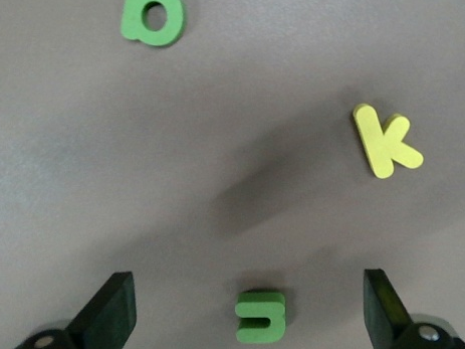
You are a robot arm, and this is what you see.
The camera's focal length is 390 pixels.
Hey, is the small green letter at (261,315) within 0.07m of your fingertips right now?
yes
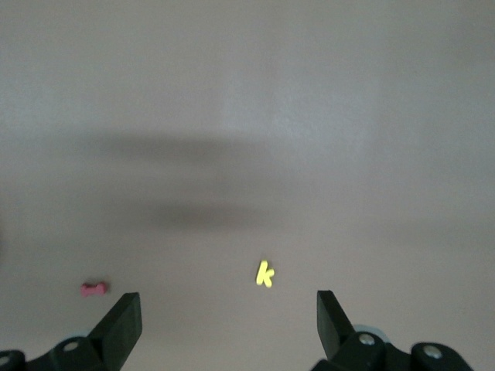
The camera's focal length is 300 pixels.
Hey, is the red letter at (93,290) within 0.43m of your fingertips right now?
yes
